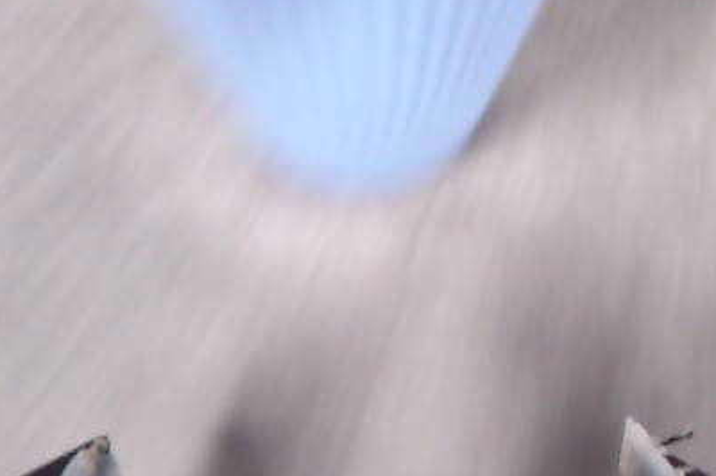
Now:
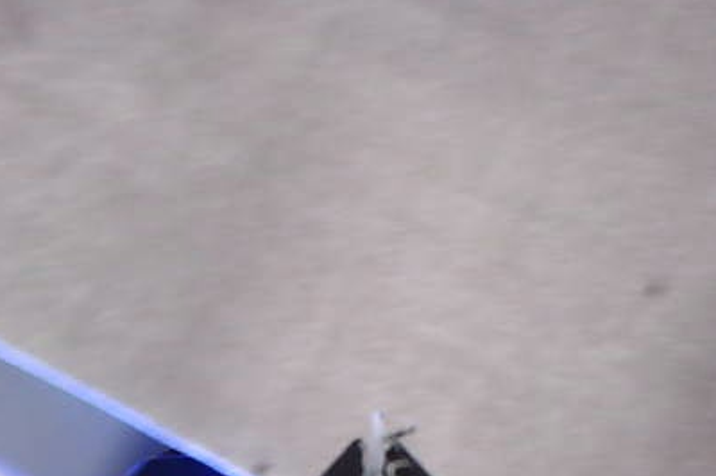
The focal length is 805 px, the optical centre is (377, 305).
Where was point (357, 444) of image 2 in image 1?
on the gripper
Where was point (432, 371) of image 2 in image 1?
out of view
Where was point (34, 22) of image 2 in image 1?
out of view
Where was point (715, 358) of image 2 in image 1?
out of view
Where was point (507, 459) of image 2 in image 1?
out of view
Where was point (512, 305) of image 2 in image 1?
out of view
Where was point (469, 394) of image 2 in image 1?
out of view
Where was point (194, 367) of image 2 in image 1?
out of view
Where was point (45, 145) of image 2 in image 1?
out of view
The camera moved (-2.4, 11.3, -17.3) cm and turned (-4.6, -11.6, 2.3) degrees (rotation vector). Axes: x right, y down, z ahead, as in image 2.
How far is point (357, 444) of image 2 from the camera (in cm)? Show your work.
Match in image 1: it moves with the camera, so can't triangulate
Depth by eye ≈ 12.8 cm
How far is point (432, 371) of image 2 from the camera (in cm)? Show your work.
Match in image 1: out of view, so can't triangulate
Depth by eye ≈ 31.1 cm
